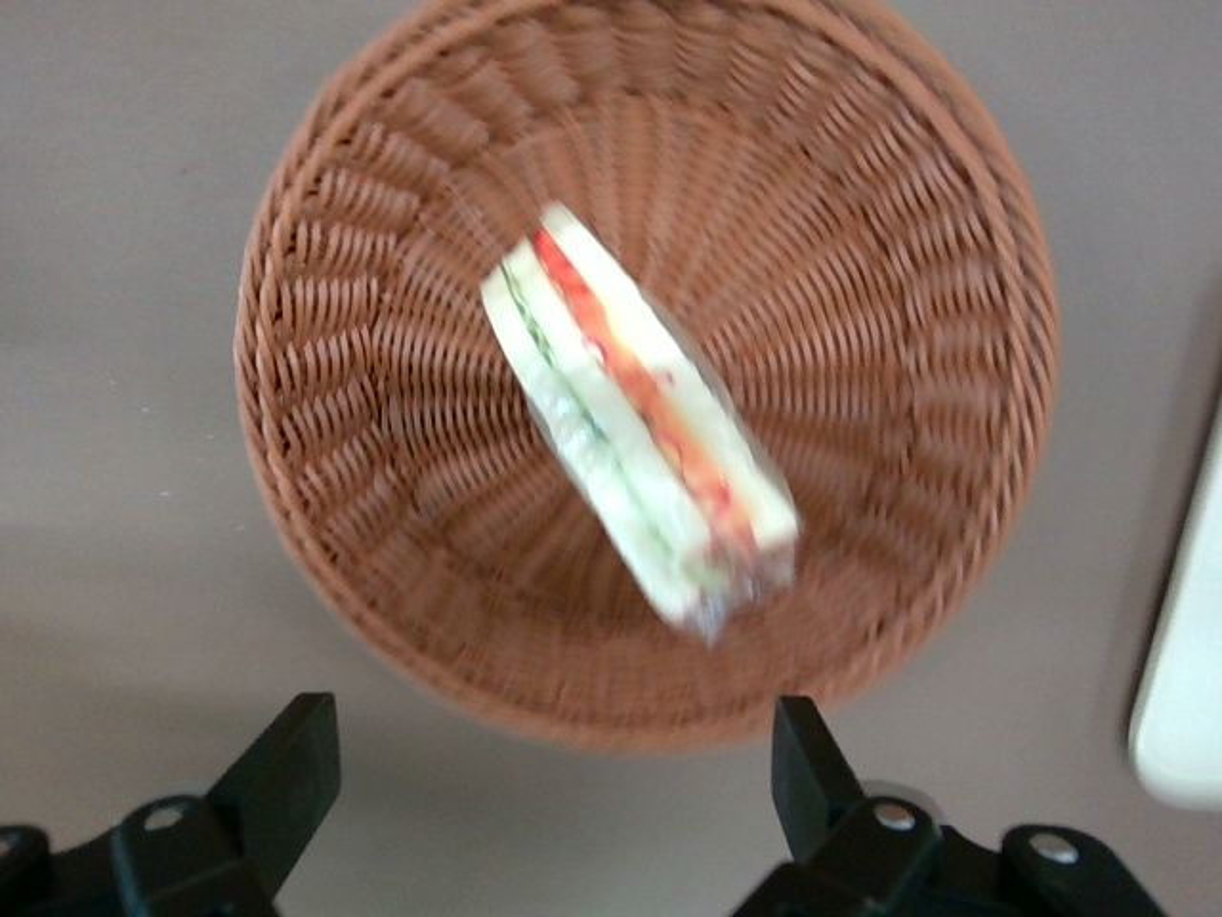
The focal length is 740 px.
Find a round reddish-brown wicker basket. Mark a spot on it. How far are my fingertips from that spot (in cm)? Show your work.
Where the fingertips would meet: at (561, 705), depth ≈ 16.3 cm
Round reddish-brown wicker basket: at (787, 167), depth ≈ 28.1 cm
Forward = object depth - fingertip depth = 28.1 - 16.3 = 11.8 cm
Right of the fingertips ≈ 7.7 cm
Down from the fingertips ≈ -16.7 cm
Distance = √(forward² + right² + down²) = √(11.8² + 7.7² + (-16.7)²) = 21.8 cm
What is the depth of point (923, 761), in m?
0.371
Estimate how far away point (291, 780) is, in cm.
12.6
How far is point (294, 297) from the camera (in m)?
0.264
